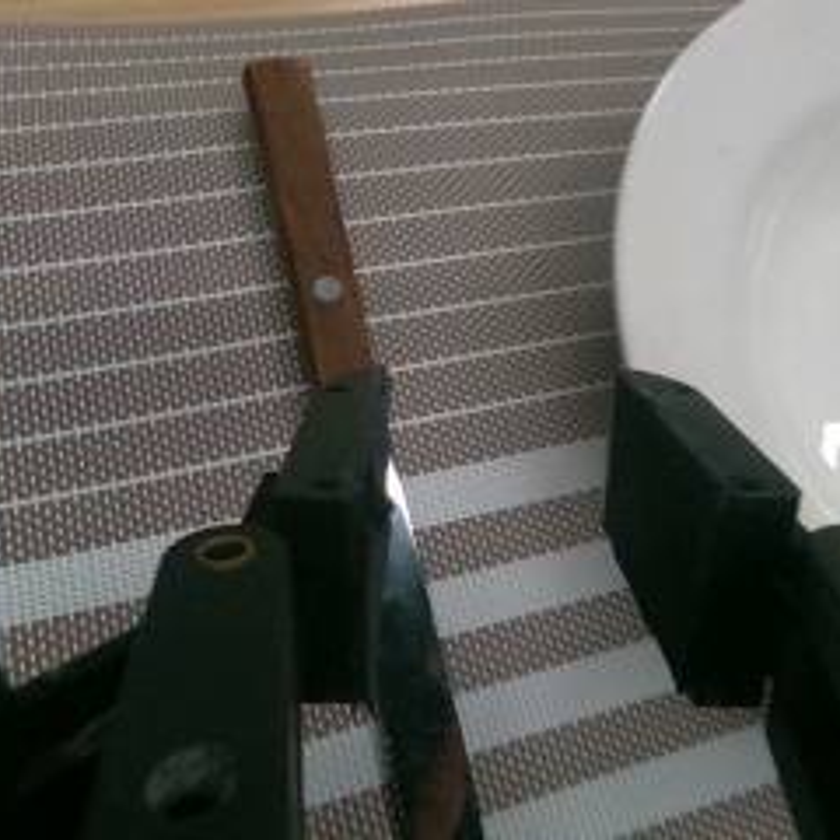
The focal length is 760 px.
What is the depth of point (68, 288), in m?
0.169
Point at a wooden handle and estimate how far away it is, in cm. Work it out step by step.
Position in the image: (278, 78)
Edges: (278, 225), (336, 212)
Span in pixels = sqrt((336 - 278)^2 + (225 - 212)^2) = 59 px
Real span ≈ 1.4 cm
Distance = focal length * real span / span in pixels = 760 * 1.4 / 59 = 18.0 cm
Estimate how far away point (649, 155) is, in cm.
16.1
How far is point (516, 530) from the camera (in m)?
0.166
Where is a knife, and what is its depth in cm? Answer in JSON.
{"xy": [432, 782], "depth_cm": 14.5}
